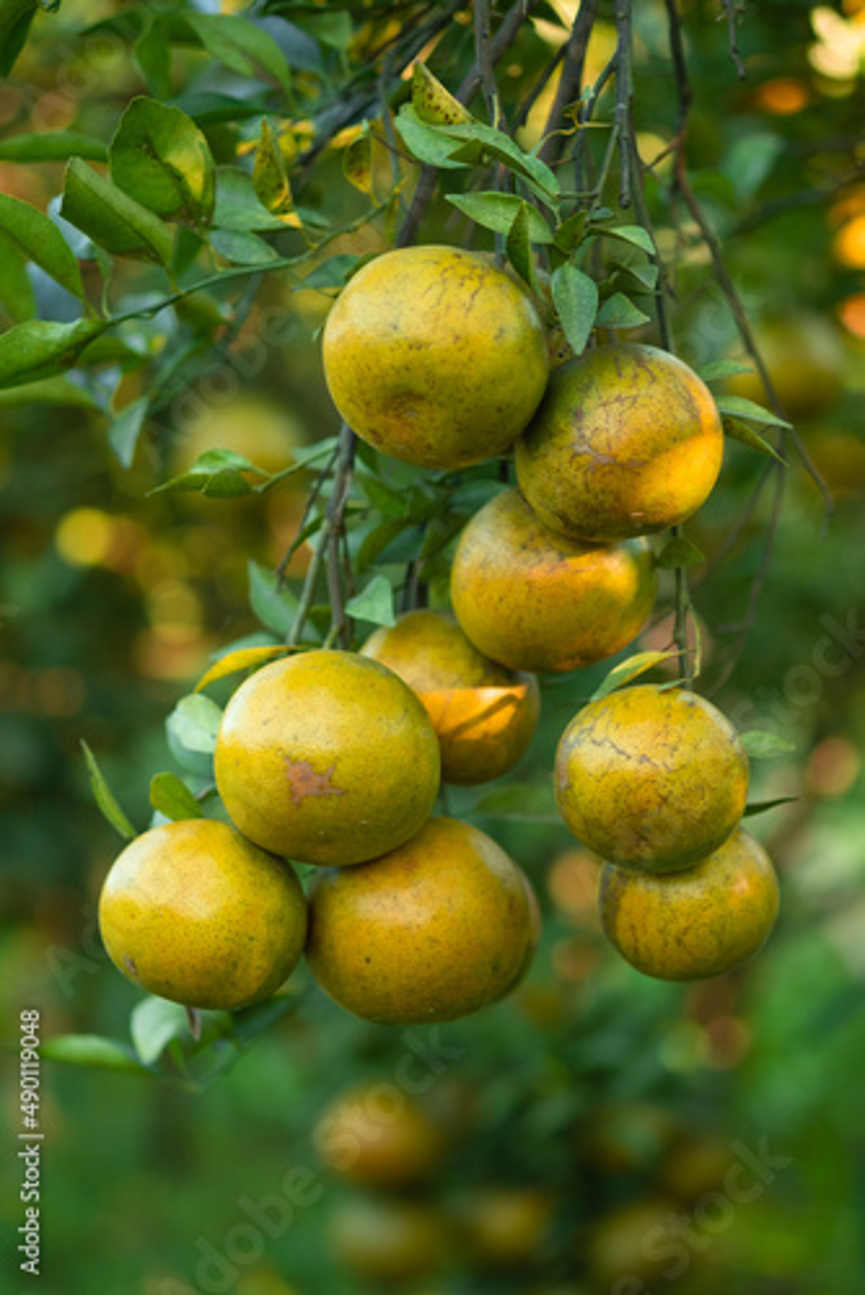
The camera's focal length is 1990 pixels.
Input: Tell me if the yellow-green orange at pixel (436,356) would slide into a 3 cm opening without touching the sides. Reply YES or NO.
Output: NO
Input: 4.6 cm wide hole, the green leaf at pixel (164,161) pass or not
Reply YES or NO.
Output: YES
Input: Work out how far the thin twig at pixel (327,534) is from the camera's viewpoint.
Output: The camera is 65.4 cm from the thin twig at pixel (327,534).
